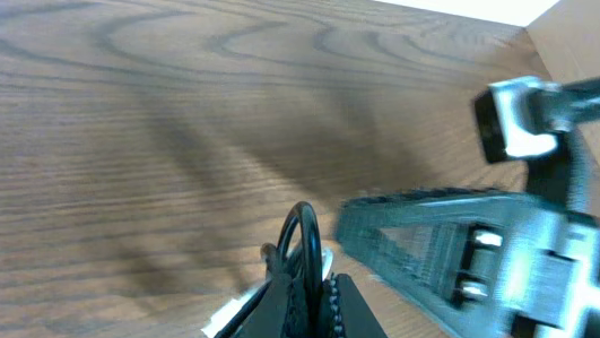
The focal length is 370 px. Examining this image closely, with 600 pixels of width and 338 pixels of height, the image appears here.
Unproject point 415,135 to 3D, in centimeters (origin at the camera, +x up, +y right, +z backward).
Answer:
(4.5, 15.2, -47.6)

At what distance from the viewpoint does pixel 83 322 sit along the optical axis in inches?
10.12

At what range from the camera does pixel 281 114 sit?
396mm

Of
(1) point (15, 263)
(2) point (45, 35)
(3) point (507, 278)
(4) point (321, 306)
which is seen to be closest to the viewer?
(4) point (321, 306)

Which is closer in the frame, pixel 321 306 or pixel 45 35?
pixel 321 306

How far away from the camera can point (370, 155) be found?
0.428 meters

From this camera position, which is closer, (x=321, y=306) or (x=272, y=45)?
(x=321, y=306)

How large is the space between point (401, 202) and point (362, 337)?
3.96 inches

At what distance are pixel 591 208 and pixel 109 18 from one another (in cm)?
75.2

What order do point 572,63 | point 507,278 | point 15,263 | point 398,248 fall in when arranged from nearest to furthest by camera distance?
1. point 507,278
2. point 398,248
3. point 15,263
4. point 572,63

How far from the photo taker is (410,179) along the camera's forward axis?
1.452 feet

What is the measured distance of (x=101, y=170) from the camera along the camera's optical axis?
299 mm

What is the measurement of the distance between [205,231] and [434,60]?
1.443ft

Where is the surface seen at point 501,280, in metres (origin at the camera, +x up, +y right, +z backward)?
(-0.043, 0.077, -0.136)

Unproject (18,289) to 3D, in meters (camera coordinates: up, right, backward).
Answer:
(-0.080, -0.186, -0.249)

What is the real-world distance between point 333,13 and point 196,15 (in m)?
0.193

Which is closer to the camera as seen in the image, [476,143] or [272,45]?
[272,45]

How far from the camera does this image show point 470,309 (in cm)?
14.0

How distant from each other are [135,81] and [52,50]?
0.068 m

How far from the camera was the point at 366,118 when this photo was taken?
0.449 m

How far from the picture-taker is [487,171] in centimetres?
51.4

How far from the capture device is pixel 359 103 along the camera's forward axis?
45.4cm

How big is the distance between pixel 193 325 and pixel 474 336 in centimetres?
21.7
